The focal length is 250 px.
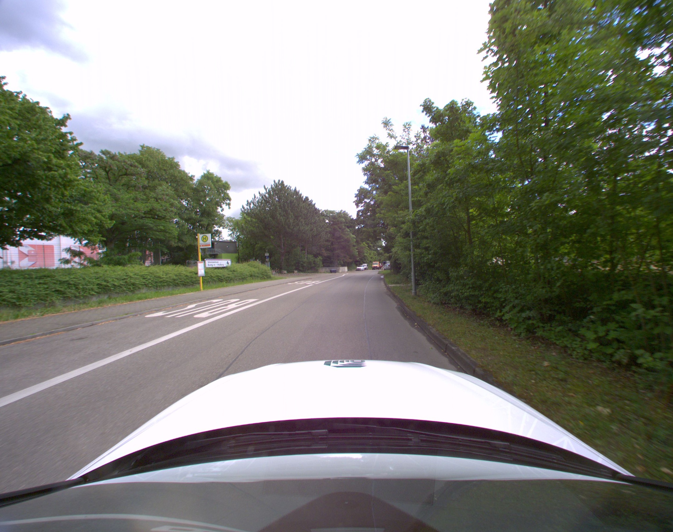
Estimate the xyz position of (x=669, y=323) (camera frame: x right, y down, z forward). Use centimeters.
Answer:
(376, 67, 288)

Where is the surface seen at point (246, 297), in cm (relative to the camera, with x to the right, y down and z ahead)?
(-452, 155, 1193)

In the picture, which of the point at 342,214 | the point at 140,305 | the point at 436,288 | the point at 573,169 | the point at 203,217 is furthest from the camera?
the point at 342,214

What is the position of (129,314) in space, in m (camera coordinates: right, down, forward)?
(-6.55, 1.52, 7.80)

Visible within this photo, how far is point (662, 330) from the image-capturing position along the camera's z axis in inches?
117

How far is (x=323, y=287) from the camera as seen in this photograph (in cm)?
1745

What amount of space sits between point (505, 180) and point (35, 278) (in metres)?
14.7

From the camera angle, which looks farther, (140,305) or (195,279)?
(195,279)

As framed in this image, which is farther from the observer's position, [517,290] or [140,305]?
[140,305]

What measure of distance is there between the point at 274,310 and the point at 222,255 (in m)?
60.8

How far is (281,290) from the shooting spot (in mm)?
15698

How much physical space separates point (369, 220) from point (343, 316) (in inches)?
702

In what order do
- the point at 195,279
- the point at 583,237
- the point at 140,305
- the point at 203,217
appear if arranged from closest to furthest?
the point at 583,237 → the point at 140,305 → the point at 195,279 → the point at 203,217

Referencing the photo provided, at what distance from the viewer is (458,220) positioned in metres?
6.44

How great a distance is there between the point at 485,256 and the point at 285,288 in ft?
42.3

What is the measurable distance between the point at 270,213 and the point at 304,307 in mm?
29744

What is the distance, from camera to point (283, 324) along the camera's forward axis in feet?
21.5

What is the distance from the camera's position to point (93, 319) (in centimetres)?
701

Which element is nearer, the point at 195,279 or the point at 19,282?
the point at 19,282

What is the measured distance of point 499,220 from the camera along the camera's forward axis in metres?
5.26

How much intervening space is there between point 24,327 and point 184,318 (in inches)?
131

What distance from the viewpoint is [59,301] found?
354 inches

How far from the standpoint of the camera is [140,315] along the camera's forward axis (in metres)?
7.92
